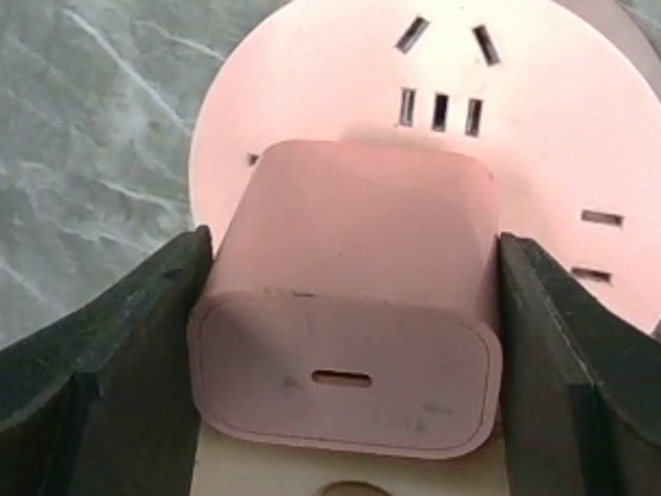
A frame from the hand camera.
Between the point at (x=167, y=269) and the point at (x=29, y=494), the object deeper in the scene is the point at (x=167, y=269).
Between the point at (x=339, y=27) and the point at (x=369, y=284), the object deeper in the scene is the point at (x=339, y=27).
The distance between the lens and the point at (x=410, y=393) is thirteen centimetres.
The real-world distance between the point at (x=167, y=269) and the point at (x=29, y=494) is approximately five centimetres.
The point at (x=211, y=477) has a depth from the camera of fifteen centimetres.
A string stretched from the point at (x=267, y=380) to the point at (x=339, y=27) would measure seven centimetres.
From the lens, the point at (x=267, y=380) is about fourteen centimetres away.
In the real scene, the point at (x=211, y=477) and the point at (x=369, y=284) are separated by four centimetres, point to point.
